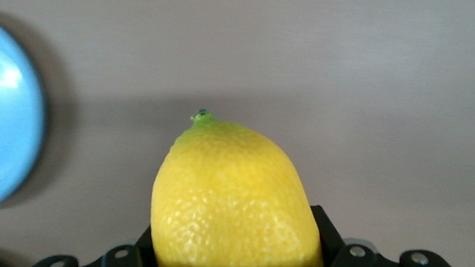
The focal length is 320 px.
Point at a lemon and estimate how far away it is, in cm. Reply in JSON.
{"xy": [235, 232], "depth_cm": 11.6}
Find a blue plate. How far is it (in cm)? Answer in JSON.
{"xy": [22, 100], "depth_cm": 29.4}
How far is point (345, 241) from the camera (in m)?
0.301
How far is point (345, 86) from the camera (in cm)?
28.9
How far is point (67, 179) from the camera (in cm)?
31.3
